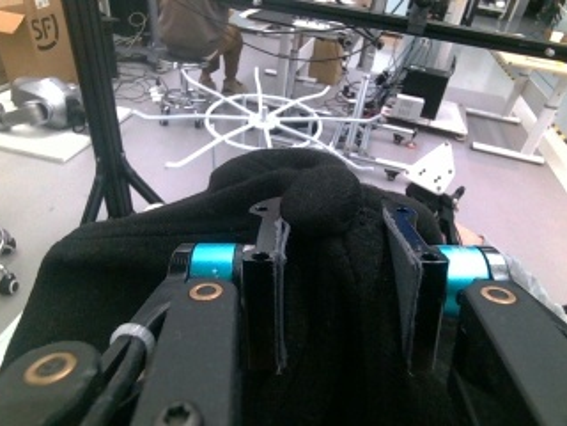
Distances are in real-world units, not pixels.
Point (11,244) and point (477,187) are 242 cm apart.
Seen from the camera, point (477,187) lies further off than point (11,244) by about 86 cm.
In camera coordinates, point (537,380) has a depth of 5 cm.
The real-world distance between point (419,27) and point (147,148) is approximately 170 cm.
